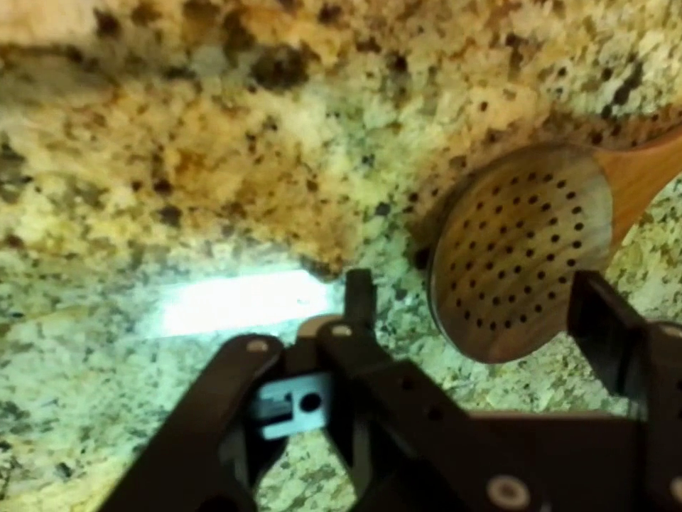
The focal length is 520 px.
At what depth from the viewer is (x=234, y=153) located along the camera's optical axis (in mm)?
146

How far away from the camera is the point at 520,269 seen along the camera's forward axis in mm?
181

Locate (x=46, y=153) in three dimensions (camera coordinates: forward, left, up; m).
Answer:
(0.132, 0.071, 0.025)

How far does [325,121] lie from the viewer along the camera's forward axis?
150mm

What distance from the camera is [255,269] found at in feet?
0.536

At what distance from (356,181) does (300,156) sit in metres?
0.020

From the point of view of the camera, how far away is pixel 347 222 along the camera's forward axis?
16.7 centimetres

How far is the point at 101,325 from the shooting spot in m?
0.155

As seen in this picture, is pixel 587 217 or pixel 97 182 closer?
pixel 97 182

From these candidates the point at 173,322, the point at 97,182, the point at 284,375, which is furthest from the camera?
the point at 173,322

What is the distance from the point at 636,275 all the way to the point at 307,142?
169 millimetres

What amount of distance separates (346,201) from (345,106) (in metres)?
0.029

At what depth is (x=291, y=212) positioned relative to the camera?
0.522 feet

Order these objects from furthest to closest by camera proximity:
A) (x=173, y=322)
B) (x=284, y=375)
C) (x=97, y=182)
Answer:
(x=173, y=322), (x=97, y=182), (x=284, y=375)

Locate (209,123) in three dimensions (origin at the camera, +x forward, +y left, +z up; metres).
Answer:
(0.140, 0.034, 0.035)

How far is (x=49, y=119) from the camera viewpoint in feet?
0.423

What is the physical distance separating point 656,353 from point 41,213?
147 millimetres

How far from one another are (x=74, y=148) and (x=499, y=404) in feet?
0.641

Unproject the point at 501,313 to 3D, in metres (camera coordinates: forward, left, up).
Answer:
(0.185, -0.058, -0.021)

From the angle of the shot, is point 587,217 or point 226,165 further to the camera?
point 587,217

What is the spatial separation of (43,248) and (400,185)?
0.102m

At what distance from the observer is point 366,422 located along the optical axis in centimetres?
9.5
